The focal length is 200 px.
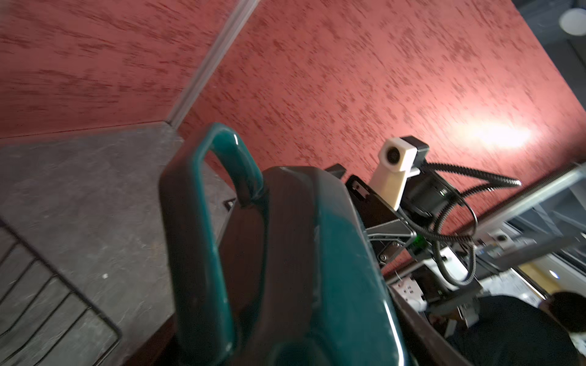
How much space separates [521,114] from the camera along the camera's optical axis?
2.007ft

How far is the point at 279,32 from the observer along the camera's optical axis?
0.648 m

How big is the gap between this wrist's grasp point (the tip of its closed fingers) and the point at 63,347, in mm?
394

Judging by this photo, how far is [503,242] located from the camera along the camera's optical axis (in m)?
0.678

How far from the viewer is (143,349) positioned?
67 mm

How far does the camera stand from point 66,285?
0.315 metres

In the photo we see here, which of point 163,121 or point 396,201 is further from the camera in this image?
point 163,121

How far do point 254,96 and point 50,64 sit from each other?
47.6 centimetres

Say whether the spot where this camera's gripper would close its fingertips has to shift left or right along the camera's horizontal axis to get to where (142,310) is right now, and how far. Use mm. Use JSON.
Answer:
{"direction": "left", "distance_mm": 264}

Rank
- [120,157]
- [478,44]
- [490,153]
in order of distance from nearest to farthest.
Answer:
[120,157], [478,44], [490,153]

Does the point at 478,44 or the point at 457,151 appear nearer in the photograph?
the point at 478,44

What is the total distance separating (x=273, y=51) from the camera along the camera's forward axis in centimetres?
66.9

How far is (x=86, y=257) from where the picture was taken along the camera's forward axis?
0.353 metres

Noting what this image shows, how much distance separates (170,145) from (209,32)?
348mm

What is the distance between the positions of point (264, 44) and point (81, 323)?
74.8 cm

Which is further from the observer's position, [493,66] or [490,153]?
[490,153]

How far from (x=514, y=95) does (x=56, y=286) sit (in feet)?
3.674

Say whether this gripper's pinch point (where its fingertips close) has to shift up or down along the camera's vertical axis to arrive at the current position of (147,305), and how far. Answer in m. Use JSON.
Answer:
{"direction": "down", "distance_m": 0.161}

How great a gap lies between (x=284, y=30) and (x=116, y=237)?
67.9 centimetres

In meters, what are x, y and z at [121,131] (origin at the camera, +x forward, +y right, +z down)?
(0.571, -0.471, -0.131)

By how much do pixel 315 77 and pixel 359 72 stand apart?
0.456 ft

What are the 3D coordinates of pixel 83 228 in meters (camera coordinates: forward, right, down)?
(0.374, -0.379, 0.081)

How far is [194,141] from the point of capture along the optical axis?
70 millimetres

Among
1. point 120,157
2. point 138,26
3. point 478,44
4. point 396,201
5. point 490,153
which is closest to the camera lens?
point 396,201

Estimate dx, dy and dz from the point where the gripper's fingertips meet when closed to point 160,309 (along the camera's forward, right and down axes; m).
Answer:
(0.288, -0.244, 0.174)

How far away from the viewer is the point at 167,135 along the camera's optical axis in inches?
27.43

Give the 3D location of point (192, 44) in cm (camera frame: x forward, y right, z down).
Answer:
(59.4, -28.4, -37.1)
